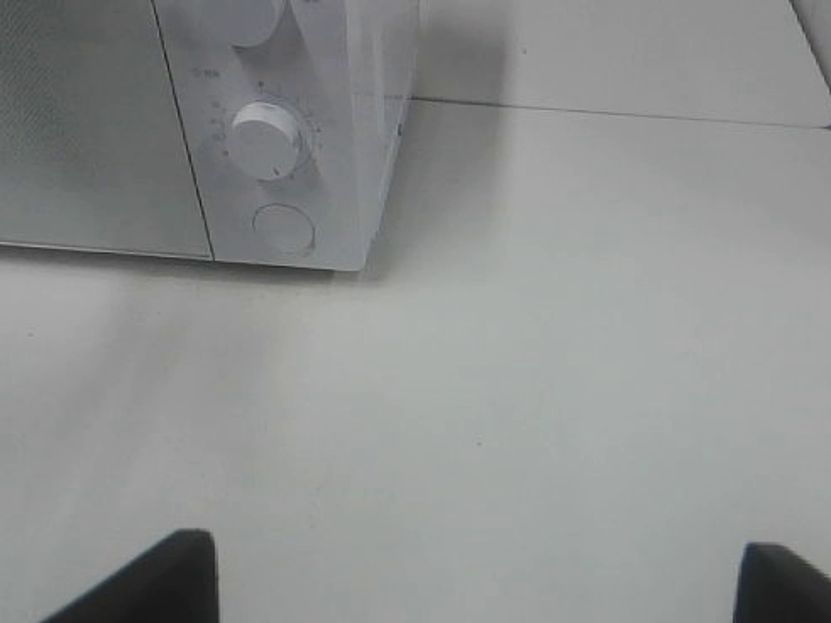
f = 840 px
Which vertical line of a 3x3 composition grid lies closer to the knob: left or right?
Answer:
Left
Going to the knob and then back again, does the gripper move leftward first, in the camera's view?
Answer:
Yes
